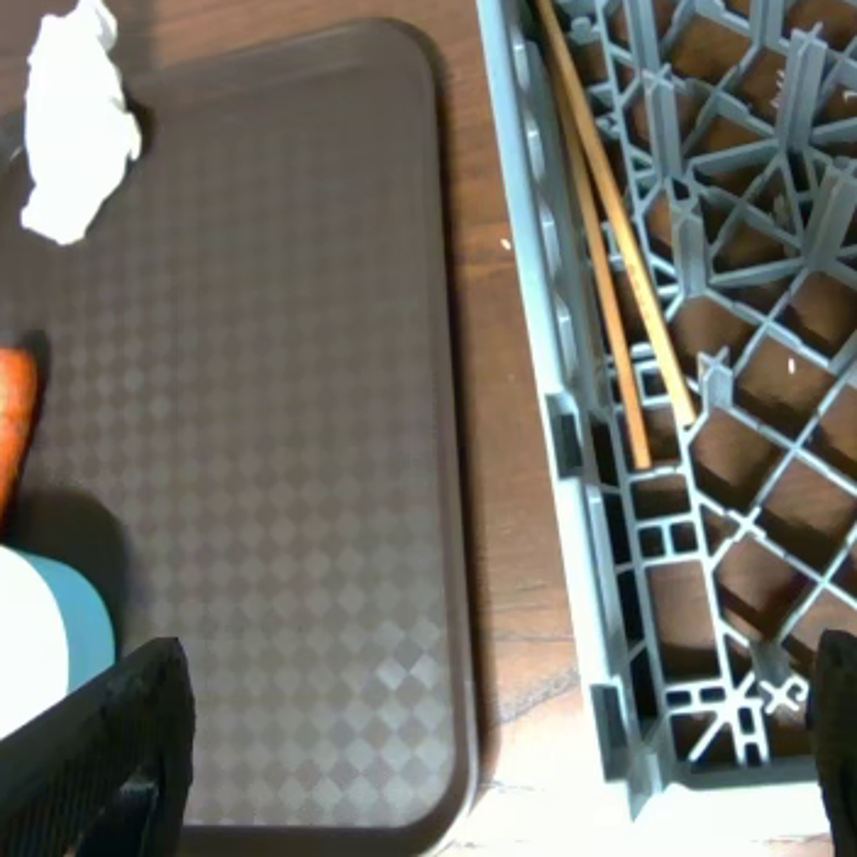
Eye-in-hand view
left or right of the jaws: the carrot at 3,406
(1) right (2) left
(2) left
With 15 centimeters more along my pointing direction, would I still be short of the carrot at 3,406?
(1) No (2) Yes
(2) Yes
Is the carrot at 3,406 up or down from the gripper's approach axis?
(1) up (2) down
(2) down
